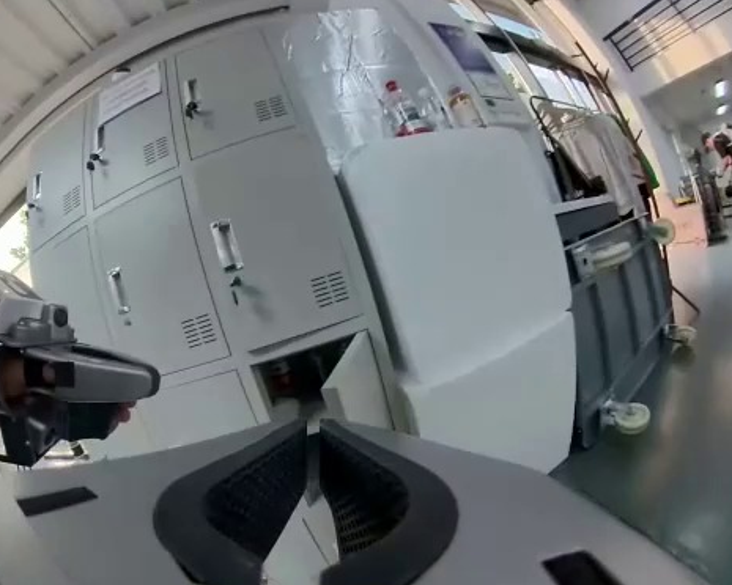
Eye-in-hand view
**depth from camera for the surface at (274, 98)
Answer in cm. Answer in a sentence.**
The surface at (274, 98) sits about 45.3 cm away.

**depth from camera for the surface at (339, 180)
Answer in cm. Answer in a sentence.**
The surface at (339, 180) sits about 49.9 cm away.

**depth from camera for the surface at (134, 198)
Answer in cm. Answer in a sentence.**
The surface at (134, 198) sits about 36.7 cm away.

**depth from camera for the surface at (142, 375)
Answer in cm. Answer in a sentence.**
The surface at (142, 375) sits about 12.3 cm away.

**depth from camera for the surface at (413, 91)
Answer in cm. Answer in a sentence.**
The surface at (413, 91) sits about 55.8 cm away.

